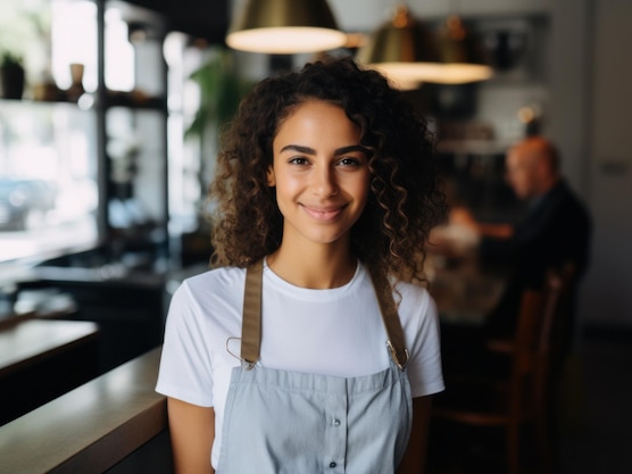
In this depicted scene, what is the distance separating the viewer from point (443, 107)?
7.33m

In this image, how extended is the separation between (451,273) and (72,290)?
2.02 meters

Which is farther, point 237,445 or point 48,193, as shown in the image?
point 48,193

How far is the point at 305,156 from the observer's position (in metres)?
1.61

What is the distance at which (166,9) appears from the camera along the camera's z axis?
580 cm

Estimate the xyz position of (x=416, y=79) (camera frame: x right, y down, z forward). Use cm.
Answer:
(61, -96, 477)

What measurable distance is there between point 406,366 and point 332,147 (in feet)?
1.59

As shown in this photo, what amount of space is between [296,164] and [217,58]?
16.8 feet

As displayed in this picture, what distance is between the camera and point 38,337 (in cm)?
186

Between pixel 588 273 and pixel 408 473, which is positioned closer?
pixel 408 473

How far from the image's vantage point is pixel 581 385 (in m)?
4.60

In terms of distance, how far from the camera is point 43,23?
4.72 metres

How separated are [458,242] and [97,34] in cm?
275

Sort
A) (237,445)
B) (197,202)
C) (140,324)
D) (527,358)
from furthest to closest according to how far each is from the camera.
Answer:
(197,202)
(140,324)
(527,358)
(237,445)

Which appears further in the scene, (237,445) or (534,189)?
(534,189)

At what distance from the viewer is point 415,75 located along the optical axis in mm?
4503

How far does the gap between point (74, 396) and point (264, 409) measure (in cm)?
40

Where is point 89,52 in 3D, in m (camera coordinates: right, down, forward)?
(-1.51, -1.22, 5.20)

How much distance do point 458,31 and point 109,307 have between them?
248cm

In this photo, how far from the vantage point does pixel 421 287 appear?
1.81 meters

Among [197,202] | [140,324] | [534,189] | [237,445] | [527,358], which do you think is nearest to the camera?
[237,445]

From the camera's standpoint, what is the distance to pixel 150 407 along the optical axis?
152cm

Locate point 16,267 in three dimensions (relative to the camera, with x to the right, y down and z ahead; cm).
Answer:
(-153, 16, 399)
